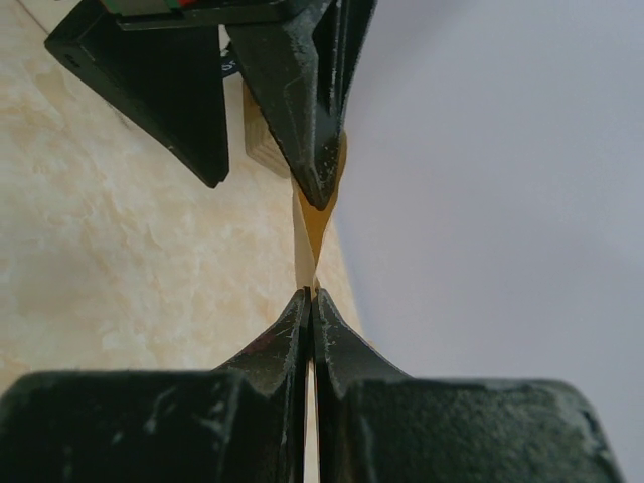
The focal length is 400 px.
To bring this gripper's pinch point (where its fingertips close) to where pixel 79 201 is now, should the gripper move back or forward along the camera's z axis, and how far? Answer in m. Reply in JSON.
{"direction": "forward", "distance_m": 0.175}

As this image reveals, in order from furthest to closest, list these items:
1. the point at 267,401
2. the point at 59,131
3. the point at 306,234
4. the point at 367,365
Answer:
the point at 59,131 → the point at 306,234 → the point at 367,365 → the point at 267,401

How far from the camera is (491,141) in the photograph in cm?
60.5

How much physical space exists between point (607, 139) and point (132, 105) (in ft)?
2.009

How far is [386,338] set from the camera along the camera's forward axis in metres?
0.705

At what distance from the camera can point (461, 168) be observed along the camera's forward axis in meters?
0.628

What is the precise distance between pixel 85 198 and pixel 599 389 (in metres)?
0.681

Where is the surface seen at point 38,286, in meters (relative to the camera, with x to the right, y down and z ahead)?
(-0.204, 0.030, 0.280)

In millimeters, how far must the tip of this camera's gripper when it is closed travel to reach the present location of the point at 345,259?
581

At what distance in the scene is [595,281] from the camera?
21.66 inches

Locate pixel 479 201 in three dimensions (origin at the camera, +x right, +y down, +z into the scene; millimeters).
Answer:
(248, -68, 618)

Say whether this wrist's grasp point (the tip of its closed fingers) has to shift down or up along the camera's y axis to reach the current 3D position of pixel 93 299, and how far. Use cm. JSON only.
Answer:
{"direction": "down", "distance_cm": 2.3}

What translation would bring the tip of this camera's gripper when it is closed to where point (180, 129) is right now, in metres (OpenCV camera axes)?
(-0.053, -0.067, 0.009)

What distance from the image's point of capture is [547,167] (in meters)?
0.570

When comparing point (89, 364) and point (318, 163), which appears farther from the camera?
point (89, 364)

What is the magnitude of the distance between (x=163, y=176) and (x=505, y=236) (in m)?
0.491

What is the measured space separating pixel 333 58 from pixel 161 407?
11.5 centimetres

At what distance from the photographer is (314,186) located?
140mm

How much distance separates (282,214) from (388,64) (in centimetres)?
33.0

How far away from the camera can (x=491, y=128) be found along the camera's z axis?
604 mm

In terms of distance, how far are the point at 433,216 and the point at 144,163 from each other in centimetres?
44.9

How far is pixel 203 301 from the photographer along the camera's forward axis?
1.347ft

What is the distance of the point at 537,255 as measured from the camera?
0.583 m

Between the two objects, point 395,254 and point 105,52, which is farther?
point 395,254

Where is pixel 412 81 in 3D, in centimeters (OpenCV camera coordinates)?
(15.1, -27.5, 65.8)

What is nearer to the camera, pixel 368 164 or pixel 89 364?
pixel 89 364

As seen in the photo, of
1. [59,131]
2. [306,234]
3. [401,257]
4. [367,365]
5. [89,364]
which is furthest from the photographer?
[401,257]
